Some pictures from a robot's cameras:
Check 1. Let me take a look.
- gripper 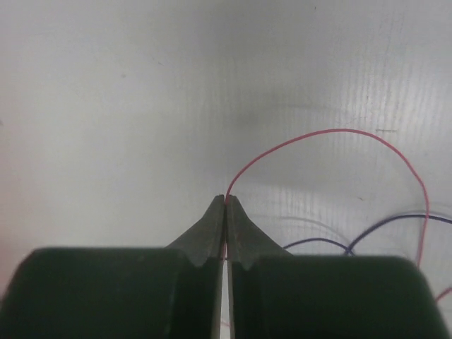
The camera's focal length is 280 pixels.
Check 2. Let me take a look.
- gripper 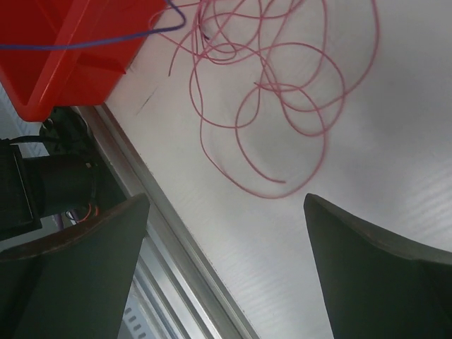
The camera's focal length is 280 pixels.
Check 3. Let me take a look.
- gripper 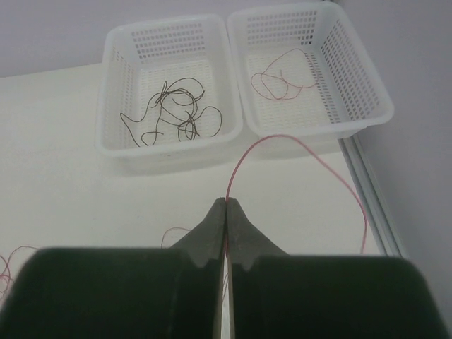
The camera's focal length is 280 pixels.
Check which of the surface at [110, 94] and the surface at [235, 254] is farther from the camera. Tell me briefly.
Farther: the surface at [110, 94]

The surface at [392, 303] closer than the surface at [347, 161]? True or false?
True

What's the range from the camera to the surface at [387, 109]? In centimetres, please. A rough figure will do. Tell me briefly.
The surface at [387, 109] sits about 49 cm away.

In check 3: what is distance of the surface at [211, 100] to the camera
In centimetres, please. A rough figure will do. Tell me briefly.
It's 64 cm away.

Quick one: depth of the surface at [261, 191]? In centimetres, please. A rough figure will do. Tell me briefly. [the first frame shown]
19 cm from the camera.

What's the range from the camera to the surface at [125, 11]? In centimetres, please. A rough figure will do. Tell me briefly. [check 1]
18 cm from the camera.

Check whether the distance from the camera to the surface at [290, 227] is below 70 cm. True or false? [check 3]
True

